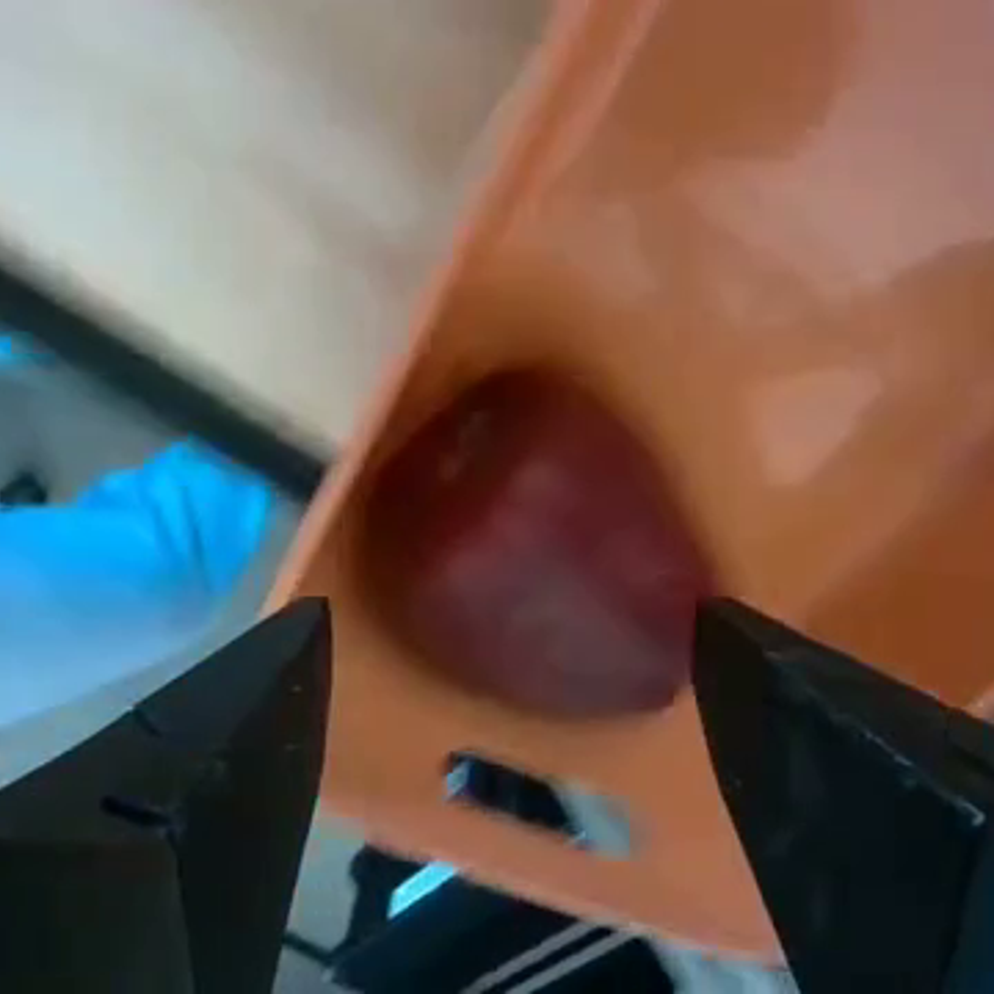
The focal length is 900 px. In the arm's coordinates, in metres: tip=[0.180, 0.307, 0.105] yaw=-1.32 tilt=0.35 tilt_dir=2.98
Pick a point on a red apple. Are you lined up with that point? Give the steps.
Red apple: at (539, 548)
Where the gripper would land: (570, 284)
Offset right in the picture ≈ -0.001 m
Offset up in the picture ≈ -0.028 m
Picture right, in the arm's axes = (cos(yaw), sin(yaw)) = (cos(-1.32), sin(-1.32)) = (0.248, -0.969)
Picture up, in the arm's axes = (-sin(yaw), cos(yaw)) = (0.969, 0.248)
Move = offset right * picture right + offset up * picture up = -0.001 * (0.248, -0.969) + (-0.028) * (0.969, 0.248) = (-0.027, -0.006) m
Target = tip + move = (0.180, 0.307) + (-0.027, -0.006) = (0.153, 0.301) m
Distance to move = sqrt((-0.027)^2 + (-0.006)^2) = 0.028 m
Lined up (within 0.02 m)? 0.028 >= 0.02, so no
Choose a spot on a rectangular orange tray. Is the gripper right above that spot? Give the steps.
Rectangular orange tray: at (868, 305)
Where the gripper would land: (570, 284)
Offset right in the picture ≈ 0.062 m
Offset up in the picture ≈ 0.000 m
Picture right, in the arm's axes = (cos(yaw), sin(yaw)) = (cos(-1.32), sin(-1.32)) = (0.248, -0.969)
Picture up, in the arm's axes = (-sin(yaw), cos(yaw)) = (0.969, 0.248)
Move = offset right * picture right + offset up * picture up = 0.062 * (0.248, -0.969) + 0.000 * (0.969, 0.248) = (0.015, -0.060) m
Target = tip + move = (0.180, 0.307) + (0.015, -0.060) = (0.195, 0.247) m
Distance to move = sqrt(0.015^2 + (-0.060)^2) = 0.062 m
Lined up (within 0.02 m)? 0.062 >= 0.02, so no
